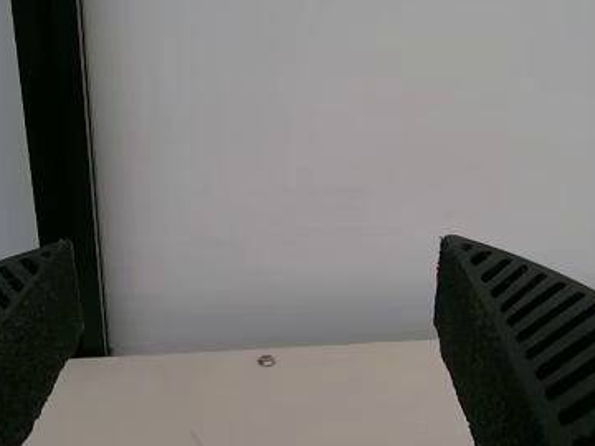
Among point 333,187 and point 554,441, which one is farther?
point 333,187

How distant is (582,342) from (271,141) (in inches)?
17.35

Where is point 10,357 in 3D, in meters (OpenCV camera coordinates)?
(-0.048, 0.022, 0.106)

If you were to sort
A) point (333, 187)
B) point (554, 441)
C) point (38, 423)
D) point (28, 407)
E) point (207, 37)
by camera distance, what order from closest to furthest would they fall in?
point (554, 441), point (28, 407), point (38, 423), point (207, 37), point (333, 187)

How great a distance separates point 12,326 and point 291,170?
1.421 feet

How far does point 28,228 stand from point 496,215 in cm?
39.8

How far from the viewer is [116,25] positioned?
477mm

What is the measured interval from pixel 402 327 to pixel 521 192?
0.16 meters

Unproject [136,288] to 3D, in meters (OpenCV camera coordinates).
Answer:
(-0.138, 0.056, 0.549)

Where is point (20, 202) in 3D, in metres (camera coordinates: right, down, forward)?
(-0.218, -0.016, 0.508)

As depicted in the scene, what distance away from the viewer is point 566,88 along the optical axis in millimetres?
543

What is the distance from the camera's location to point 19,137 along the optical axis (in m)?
0.49

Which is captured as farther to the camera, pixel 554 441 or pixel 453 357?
pixel 453 357

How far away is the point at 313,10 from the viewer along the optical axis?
19.41 inches

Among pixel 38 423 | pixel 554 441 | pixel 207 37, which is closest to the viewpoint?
pixel 554 441

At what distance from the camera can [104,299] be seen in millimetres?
538

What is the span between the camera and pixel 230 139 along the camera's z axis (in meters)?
0.52

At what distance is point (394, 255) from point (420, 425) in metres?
0.16

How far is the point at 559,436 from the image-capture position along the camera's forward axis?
80 mm

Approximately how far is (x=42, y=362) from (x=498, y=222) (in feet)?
1.69

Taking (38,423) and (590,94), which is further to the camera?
(590,94)

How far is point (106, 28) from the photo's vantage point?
47.7cm

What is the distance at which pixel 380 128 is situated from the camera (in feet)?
1.75
